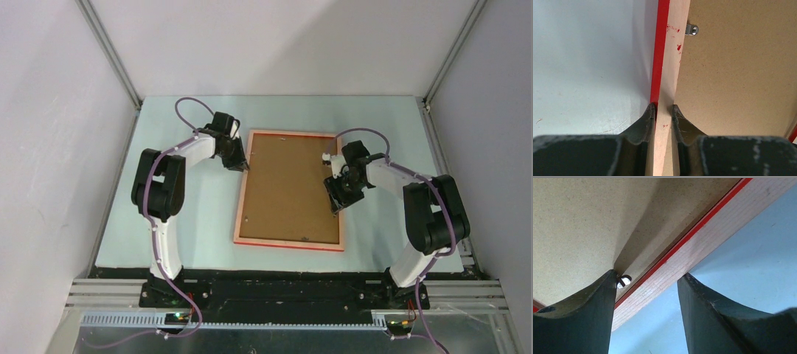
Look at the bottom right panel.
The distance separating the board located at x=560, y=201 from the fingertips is 3.1 inches.
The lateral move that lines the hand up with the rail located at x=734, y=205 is 1.7 inches right.
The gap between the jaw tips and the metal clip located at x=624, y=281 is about 0.7 inches.
